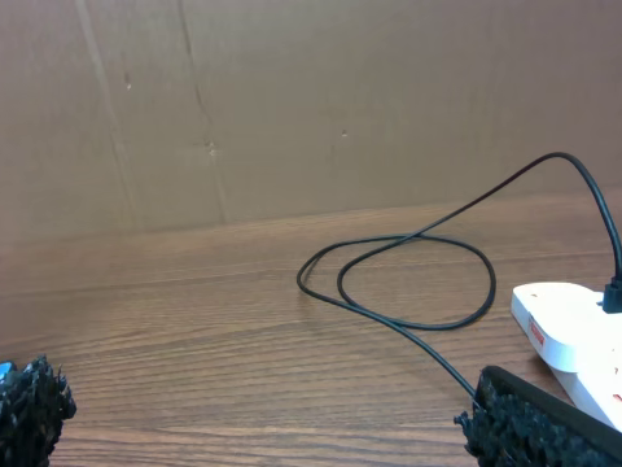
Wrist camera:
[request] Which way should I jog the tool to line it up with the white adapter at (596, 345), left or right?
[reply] I'd say right.
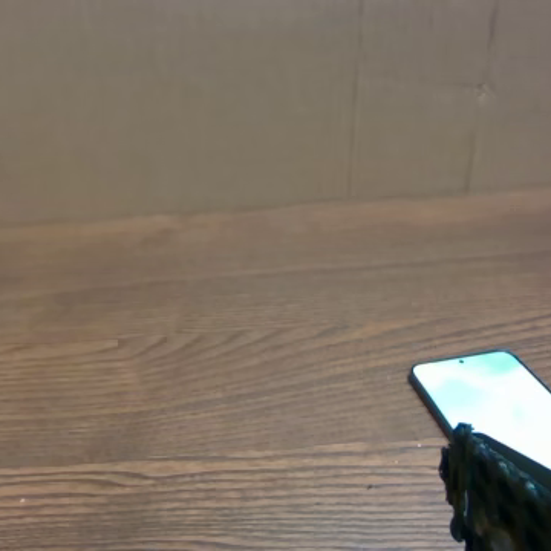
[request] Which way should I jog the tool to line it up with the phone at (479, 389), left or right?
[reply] I'd say right.
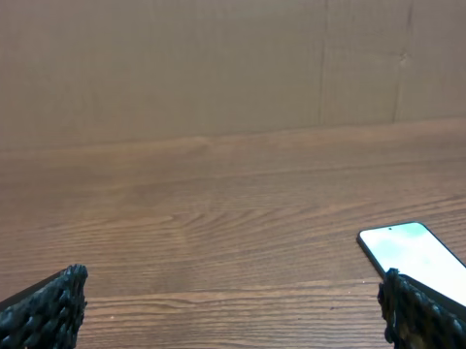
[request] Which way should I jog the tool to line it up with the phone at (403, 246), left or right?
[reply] I'd say right.
